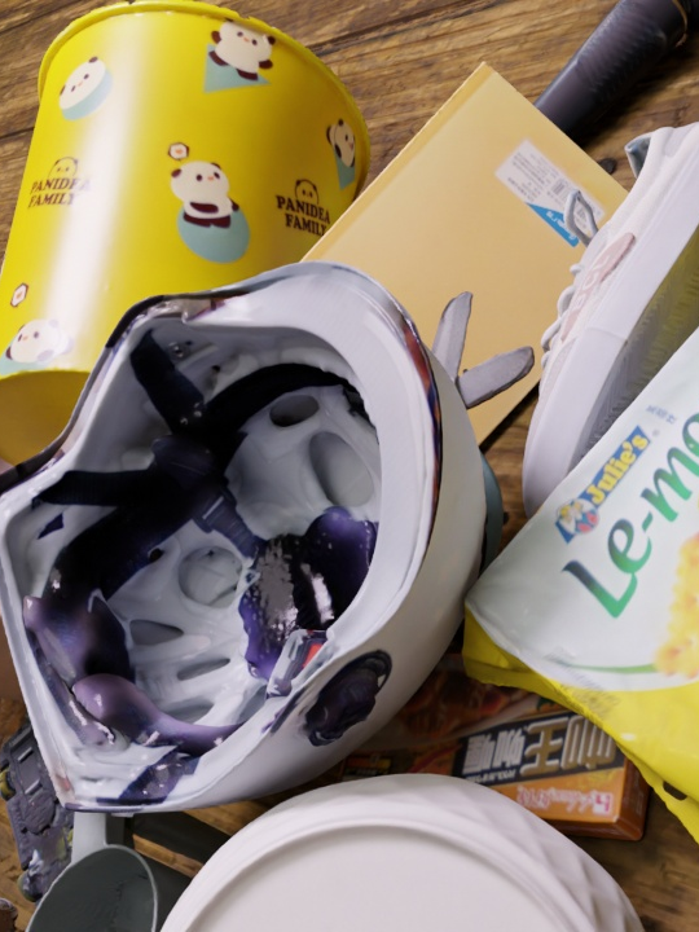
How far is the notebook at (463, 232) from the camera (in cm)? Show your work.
Opposite edges: (586, 151), (419, 333)
Real size ≈ 13.7 cm
Apparent size = √((586 - 419)² + (333 - 151)²) = 247 px
Focal length ≈ 1190 px
Distance from the camera = focal length · real size / apparent size = 1190 · 13.7 / 247 = 66.0 cm
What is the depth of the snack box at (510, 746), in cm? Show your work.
Opposite edges: (343, 761), (644, 832)
Real size ≈ 14.0 cm
Apparent size = √((644 - 343)² + (832 - 761)²) = 309 px
Distance from the camera = focal length · real size / apparent size = 1190 · 14.0 / 309 = 53.9 cm
